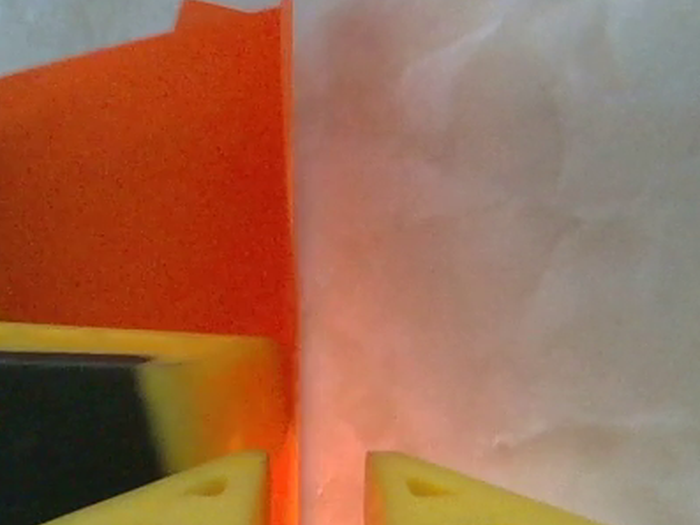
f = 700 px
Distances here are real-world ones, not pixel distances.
As the crow flies, the spot at pixel (284,390) to the spot at pixel (334,60) is 65 millimeters.
As the crow flies, the spot at pixel (307,214) to the spot at pixel (625,302) is 67 millimeters.
As the crow flies, the spot at pixel (187,450) to the spot at pixel (508,480) is 51 millimeters.
Relative to the camera, the spot at pixel (307,214) sits at a depth of 143 millimeters.
Comparing the spot at pixel (187,450) with the spot at pixel (284,390), the nearer to the camera is the spot at pixel (187,450).
